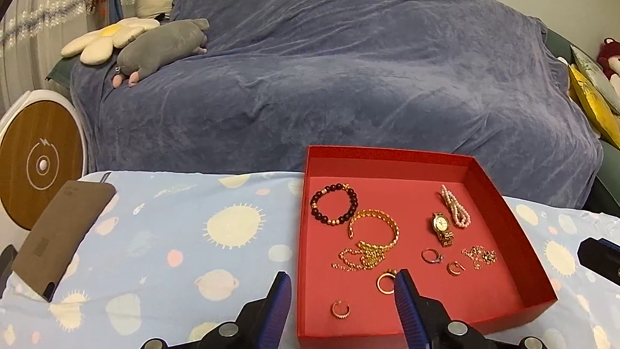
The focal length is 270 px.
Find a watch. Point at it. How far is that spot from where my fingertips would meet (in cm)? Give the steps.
Where the fingertips would meet: pixel (343, 282), depth ≈ 13.1 cm
Watch: pixel (441, 225), depth ≈ 29.7 cm
Forward = object depth - fingertip depth = 29.7 - 13.1 = 16.6 cm
Right of the fingertips ≈ 11.4 cm
Down from the fingertips ≈ -2.0 cm
Distance = √(forward² + right² + down²) = √(16.6² + 11.4² + (-2.0)²) = 20.2 cm
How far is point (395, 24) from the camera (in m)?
0.879
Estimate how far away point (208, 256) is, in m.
0.247
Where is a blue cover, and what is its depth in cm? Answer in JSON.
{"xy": [329, 53], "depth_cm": 87.9}
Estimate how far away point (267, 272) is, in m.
0.246
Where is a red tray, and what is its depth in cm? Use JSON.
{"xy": [505, 295], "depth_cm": 24.5}
